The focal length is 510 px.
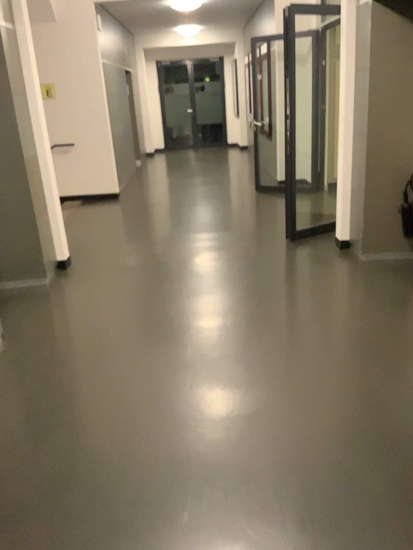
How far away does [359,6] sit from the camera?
12.5 ft

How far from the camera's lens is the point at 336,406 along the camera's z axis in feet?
8.09

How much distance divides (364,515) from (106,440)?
116cm

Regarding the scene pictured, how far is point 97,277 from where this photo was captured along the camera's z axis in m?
4.45

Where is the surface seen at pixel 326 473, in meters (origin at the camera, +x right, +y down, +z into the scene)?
(0.49, 0.81, 2.06)

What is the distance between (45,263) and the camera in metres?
4.44

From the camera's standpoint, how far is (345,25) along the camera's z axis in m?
4.17

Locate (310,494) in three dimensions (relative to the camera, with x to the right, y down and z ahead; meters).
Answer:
(0.40, 0.85, 1.96)

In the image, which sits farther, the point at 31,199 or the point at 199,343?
the point at 31,199

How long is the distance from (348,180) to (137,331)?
7.81 ft

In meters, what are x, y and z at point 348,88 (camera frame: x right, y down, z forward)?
(1.18, -1.55, 4.19)

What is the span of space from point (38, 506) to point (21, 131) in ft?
10.2

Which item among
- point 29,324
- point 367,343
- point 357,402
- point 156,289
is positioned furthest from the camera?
point 156,289

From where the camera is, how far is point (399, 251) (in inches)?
175

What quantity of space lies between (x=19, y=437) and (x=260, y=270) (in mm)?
2473

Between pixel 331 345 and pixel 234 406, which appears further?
pixel 331 345

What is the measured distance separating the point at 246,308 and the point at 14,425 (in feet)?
5.71

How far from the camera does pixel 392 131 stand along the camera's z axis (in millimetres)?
4110

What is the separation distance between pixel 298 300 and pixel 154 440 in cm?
172

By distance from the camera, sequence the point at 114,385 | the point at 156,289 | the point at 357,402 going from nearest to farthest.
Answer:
the point at 357,402
the point at 114,385
the point at 156,289

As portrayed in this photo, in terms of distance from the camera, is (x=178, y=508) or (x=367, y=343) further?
(x=367, y=343)

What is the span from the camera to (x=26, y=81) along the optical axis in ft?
13.8

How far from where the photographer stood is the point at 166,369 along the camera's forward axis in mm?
2916
